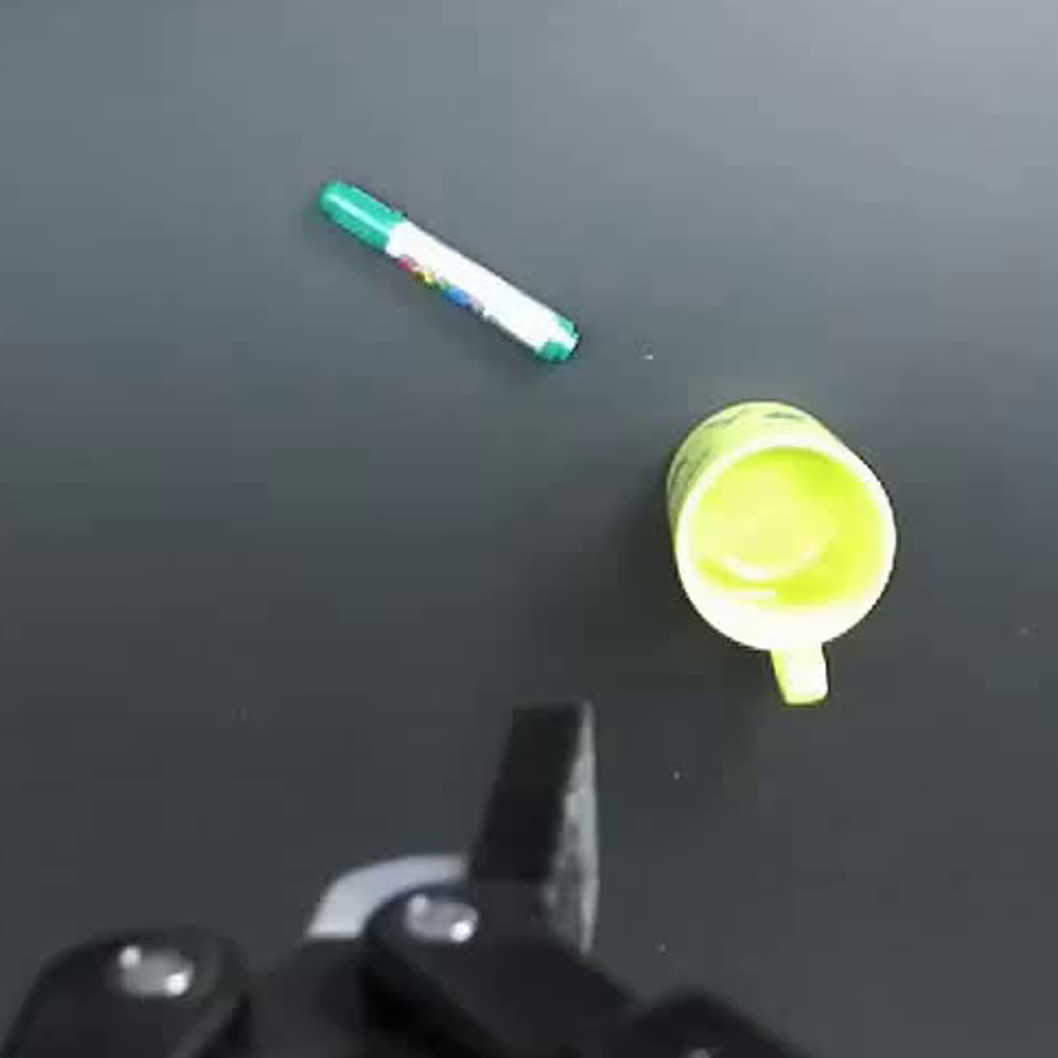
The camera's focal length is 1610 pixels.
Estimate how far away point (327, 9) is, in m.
0.647
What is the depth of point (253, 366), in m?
0.682
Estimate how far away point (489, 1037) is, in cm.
10.2
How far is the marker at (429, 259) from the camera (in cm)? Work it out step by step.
Physical span ≈ 12.1 cm
Edge pixels: (323, 190), (575, 353)
Span in the image = √((575 − 323)² + (353 − 190)²) = 300 px
Distance = focal length × physical span ÷ span in the image = 1610 × 12.1 ÷ 300 = 64.9 cm
